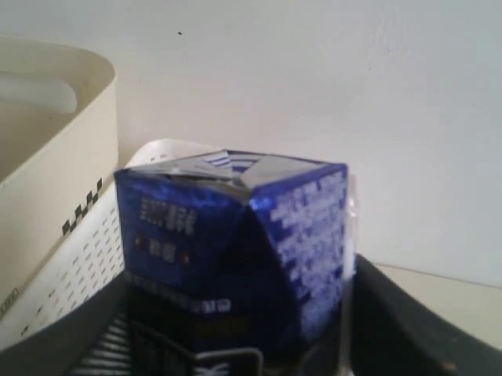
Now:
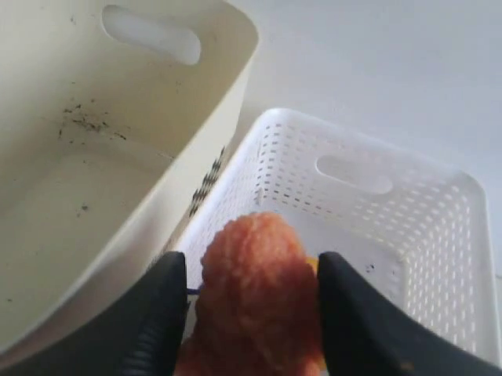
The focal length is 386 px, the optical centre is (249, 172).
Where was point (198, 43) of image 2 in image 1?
[72, 92]
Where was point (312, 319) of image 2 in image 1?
moved
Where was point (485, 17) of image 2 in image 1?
[303, 31]
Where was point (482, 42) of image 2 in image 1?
[309, 52]
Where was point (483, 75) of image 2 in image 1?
[319, 80]
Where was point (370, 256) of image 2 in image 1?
hidden
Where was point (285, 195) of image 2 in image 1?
hidden
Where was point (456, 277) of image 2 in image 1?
hidden
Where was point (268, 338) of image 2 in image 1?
moved
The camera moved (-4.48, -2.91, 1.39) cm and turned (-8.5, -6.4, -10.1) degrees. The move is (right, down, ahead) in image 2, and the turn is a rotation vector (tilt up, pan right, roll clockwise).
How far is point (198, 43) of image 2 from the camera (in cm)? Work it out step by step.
In image 1: (72, 92)
Lens distortion: small
Corrected for the turn = (72, 92) rotated by (8.5, 6.4, 10.1) degrees = (136, 8)
Shift in x = 136 - 198 = -62 px
Pixels from centre = 136 - 249 = -113 px
Depth = (focal length * move right - pixels from centre * move ahead) / shift = (386 * (-4.48) - (-113) * 1.39) / (-62) = (-1729.28 - (-157.07)) / (-62) = -1572.21 / (-62) = 25.4 cm
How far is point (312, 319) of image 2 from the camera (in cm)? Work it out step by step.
In image 1: it moved, so can't triangulate
Depth by eye ~ 11.0 cm
